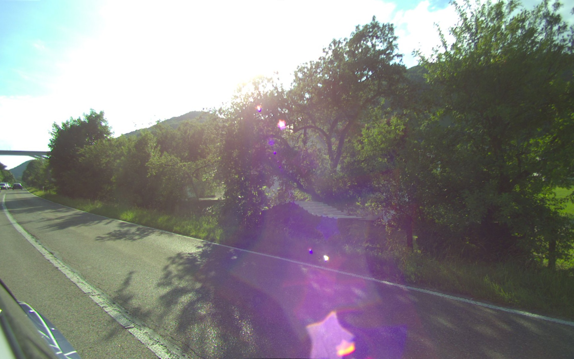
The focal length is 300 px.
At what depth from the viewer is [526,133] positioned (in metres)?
5.20

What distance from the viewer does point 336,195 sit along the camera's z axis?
11.8m

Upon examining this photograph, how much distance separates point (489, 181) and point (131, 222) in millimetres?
11285

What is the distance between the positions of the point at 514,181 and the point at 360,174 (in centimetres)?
614

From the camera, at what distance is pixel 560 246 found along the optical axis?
200 inches

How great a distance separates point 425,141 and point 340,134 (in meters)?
6.33

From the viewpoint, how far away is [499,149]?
5677 millimetres

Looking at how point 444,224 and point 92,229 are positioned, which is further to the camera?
point 92,229

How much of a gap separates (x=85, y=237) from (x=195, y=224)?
293 cm

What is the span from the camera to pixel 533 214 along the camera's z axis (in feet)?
16.8

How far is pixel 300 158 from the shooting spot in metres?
9.10

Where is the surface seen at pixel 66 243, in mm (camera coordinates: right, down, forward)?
(-5296, 1553, 7297)

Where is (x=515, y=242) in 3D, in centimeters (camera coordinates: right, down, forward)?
(489, 131, 626)

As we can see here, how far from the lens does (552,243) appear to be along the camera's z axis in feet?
16.5

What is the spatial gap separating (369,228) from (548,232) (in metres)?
11.0

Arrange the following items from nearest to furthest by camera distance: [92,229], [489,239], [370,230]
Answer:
[489,239], [92,229], [370,230]

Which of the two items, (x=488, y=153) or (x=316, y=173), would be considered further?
(x=316, y=173)

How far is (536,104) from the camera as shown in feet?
18.9

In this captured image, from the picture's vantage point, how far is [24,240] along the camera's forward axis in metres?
7.82

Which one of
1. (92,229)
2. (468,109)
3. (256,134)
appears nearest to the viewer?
(468,109)

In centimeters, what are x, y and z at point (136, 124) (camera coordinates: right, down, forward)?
(-1199, -433, 2456)

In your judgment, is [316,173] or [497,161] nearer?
[497,161]

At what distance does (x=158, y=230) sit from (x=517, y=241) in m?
9.21
